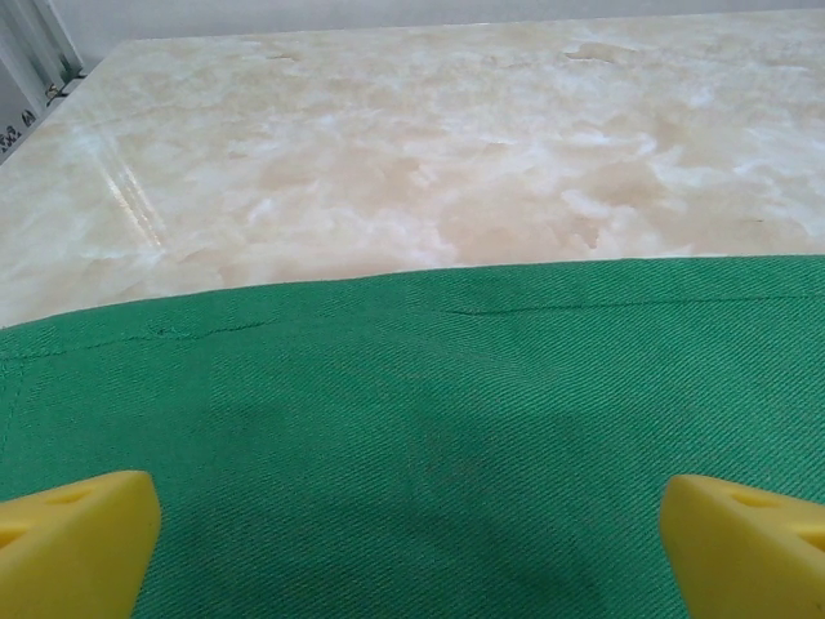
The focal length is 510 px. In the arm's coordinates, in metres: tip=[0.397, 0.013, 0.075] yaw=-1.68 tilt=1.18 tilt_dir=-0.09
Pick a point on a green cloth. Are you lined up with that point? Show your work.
Green cloth: at (436, 444)
Going straight down, the gripper lands at: (414, 578)
Offset right in the image ~ 0.007 m
Offset up in the image ~ 0.038 m
Image right, in the arm's axes = (cos(yaw), sin(yaw)) = (cos(-1.68), sin(-1.68)) = (-0.109, -0.994)
Image up, in the arm's axes = (-sin(yaw), cos(yaw)) = (0.994, -0.109)
Move = offset right * image right + offset up * image up = 0.007 * (-0.109, -0.994) + 0.038 * (0.994, -0.109) = (0.037, -0.011) m
New position = tip + move = (0.397, 0.013) + (0.037, -0.011) = (0.434, 0.002) m
Distance to move = sqrt(0.037**2 + (-0.011)**2) = 0.039 m
Lined up (within 0.02 m)? 0.039 >= 0.02, so no
